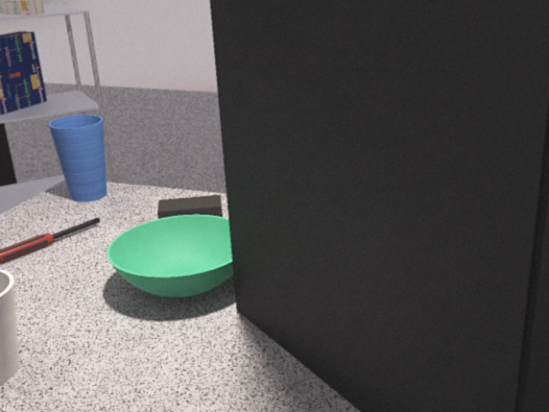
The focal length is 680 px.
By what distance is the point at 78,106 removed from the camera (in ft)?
6.854

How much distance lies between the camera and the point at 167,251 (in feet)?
2.709

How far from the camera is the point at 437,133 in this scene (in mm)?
404

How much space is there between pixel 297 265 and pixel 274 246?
0.114ft

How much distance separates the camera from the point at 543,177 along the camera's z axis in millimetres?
349

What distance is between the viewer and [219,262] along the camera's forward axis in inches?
31.75

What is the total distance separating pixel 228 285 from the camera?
30.32 inches

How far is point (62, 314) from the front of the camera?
0.734 meters

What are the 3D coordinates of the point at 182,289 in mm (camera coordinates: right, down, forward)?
(-94, 86, 714)

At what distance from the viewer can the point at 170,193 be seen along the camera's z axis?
3.426 ft

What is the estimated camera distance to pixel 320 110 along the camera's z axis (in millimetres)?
501

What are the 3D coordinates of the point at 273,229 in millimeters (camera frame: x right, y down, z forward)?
(-1, 20, 608)

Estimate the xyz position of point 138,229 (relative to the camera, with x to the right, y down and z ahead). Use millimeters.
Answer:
(-158, 27, 816)
